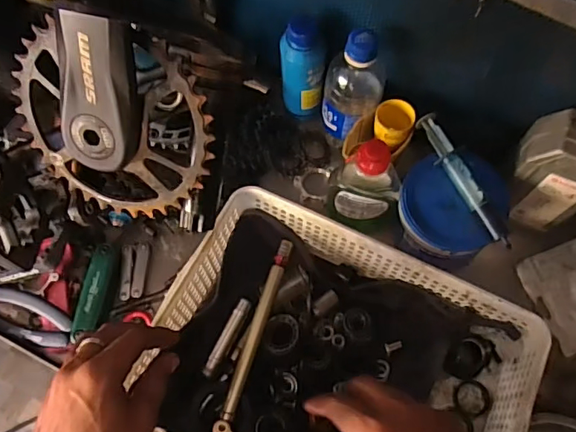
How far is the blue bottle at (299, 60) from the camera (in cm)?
56.6
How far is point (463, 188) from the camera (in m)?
0.483
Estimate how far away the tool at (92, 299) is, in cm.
52.2
